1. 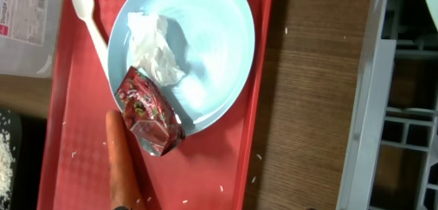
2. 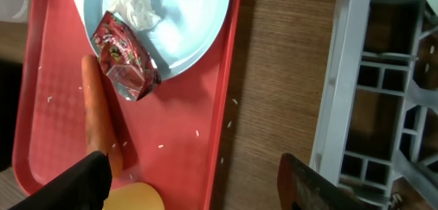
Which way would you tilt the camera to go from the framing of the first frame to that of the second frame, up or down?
Down
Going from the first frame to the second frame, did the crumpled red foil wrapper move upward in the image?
Yes
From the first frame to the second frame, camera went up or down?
Down
